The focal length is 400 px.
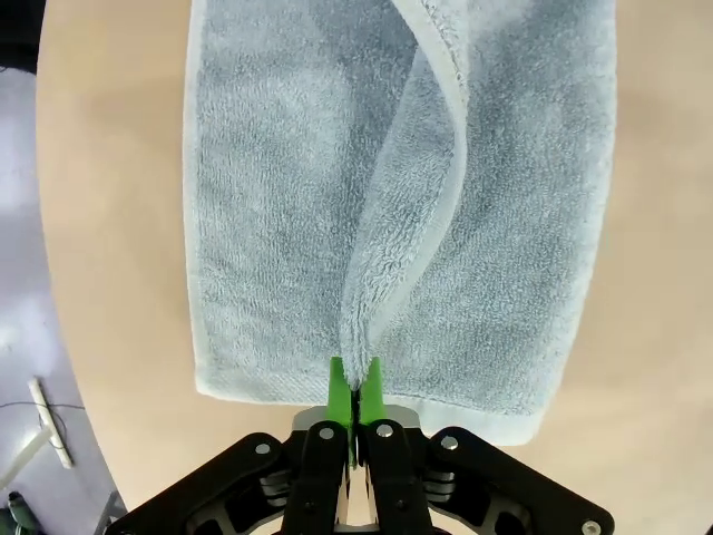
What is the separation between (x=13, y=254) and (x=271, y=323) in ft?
5.20

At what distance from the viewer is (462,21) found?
139 millimetres

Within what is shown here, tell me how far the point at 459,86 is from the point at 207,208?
12.1 centimetres

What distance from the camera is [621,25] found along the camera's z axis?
0.14 metres

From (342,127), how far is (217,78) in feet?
0.20

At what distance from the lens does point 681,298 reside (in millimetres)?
178

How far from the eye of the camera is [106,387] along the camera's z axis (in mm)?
210

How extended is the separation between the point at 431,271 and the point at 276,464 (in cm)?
10.7

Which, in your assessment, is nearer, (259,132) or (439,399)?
(259,132)

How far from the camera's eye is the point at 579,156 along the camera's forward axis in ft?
0.51

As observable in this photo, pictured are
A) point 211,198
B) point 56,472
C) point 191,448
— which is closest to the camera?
point 211,198

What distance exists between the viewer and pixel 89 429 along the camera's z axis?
1.38m

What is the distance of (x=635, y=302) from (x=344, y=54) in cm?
19.0

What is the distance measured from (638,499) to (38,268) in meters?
1.68

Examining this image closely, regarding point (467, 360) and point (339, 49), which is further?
point (467, 360)

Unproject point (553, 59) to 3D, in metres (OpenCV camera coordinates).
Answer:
(0.085, -0.092, 0.142)

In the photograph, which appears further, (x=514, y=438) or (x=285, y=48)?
(x=514, y=438)

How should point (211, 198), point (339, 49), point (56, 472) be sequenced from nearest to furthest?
point (339, 49)
point (211, 198)
point (56, 472)

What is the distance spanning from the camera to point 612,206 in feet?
0.54

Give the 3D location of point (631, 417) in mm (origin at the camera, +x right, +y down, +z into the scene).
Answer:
(175, 90, 203)

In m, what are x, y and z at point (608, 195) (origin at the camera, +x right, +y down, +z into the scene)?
(0.121, -0.038, 0.164)

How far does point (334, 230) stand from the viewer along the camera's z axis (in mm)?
175

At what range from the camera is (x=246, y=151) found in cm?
16.6
